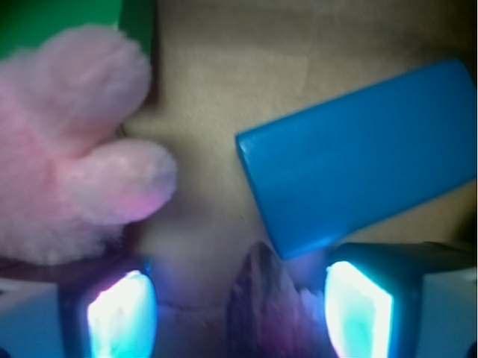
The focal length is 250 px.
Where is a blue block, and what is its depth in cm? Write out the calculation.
Position in the image: (346, 163)
Edges: (347, 95), (391, 215)
Size in pixels = sqrt((391 - 347)**2 + (215 - 95)**2) = 128 px
Actual size ~ 2.8 cm
Distance from the camera = focal length * actual size / size in pixels = 250 * 2.8 / 128 = 5.5 cm
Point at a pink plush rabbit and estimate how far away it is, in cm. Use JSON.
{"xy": [75, 183], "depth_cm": 3.5}
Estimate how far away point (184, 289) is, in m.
0.07
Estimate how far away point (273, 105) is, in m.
0.07
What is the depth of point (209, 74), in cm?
6.7
